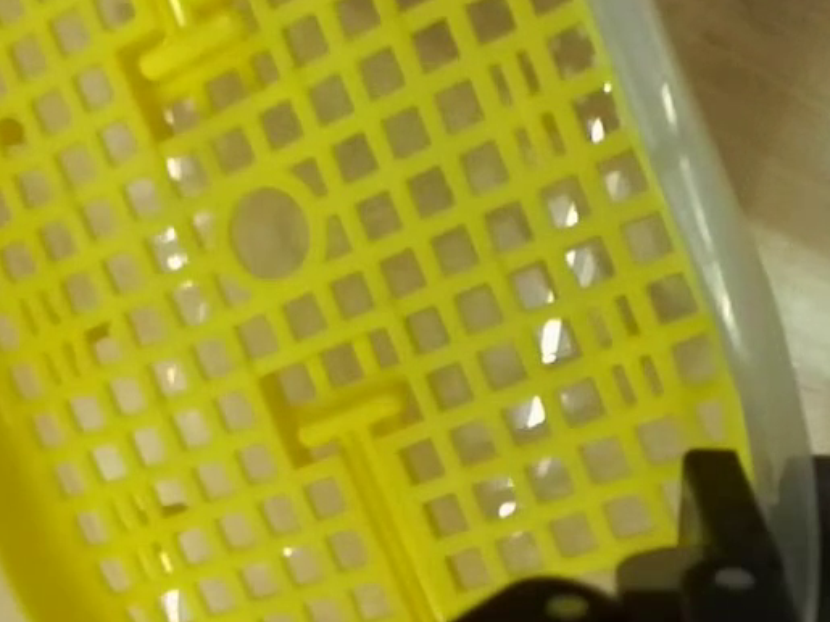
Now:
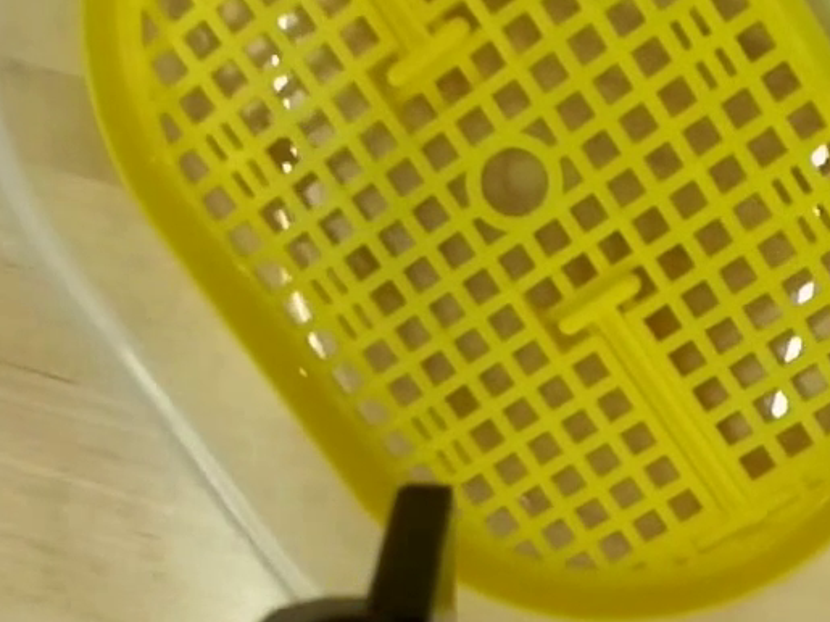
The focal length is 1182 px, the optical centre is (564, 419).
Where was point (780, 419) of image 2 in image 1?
hidden
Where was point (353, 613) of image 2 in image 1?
on the gripper
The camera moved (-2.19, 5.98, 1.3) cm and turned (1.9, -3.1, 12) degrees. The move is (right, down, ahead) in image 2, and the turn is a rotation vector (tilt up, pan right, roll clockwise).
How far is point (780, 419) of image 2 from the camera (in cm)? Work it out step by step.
Same point in image 1: hidden, so can't triangulate
Depth by eye ≈ 29.7 cm
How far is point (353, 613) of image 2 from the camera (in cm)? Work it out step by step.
Same point in image 1: it moves with the camera, so can't triangulate
Depth by eye ≈ 12.0 cm
